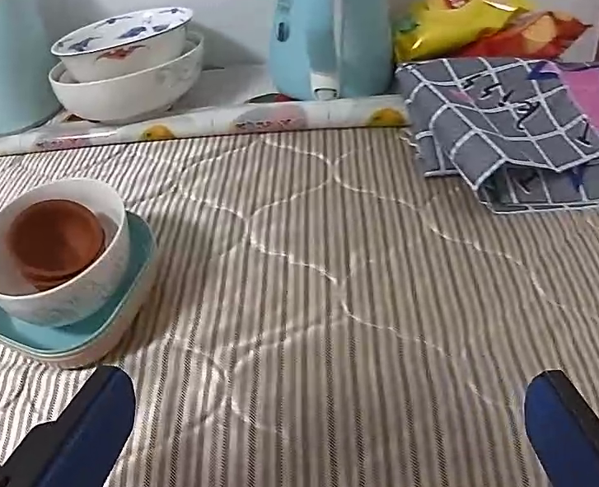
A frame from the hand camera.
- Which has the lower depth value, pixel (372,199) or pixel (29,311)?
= pixel (29,311)
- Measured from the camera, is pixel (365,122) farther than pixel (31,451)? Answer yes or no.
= yes
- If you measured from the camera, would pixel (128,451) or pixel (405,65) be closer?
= pixel (128,451)
